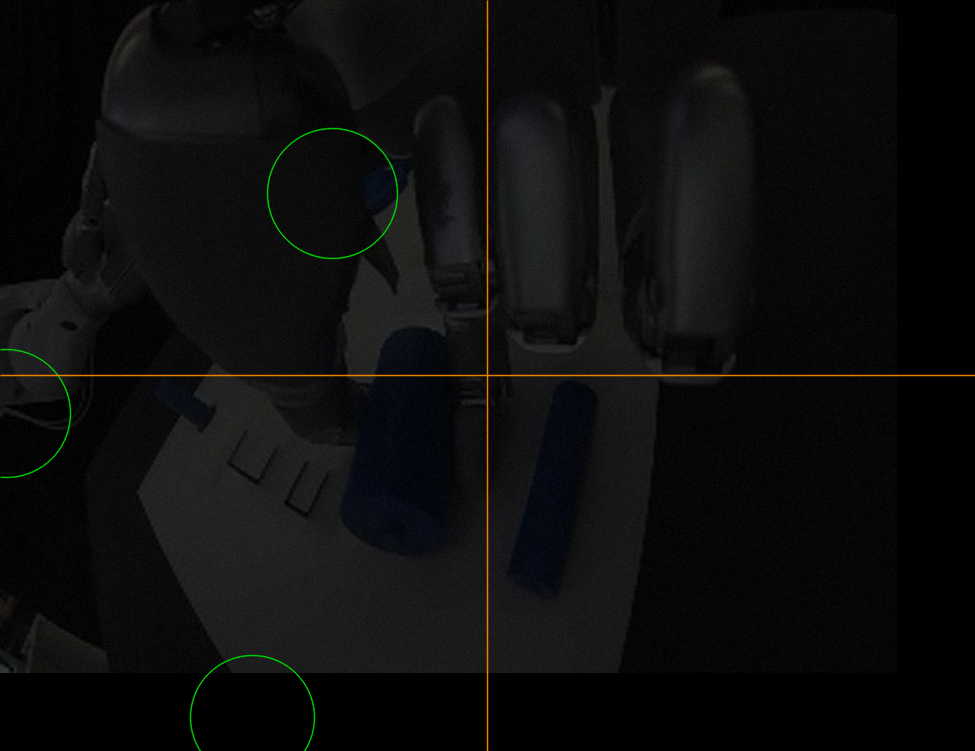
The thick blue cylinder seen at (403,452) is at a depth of 4 in.
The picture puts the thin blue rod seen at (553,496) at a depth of 3 in.
